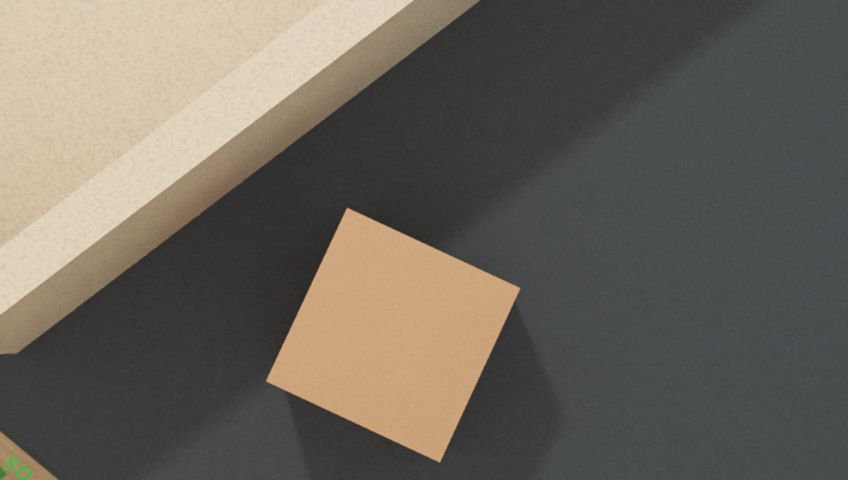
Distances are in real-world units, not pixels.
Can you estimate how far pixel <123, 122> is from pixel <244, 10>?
4.7 cm
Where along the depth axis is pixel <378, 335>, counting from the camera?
46.8 cm
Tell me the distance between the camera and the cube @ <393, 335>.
46.8 cm
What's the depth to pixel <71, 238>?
44.3 cm
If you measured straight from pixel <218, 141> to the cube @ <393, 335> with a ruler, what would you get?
6.9 cm
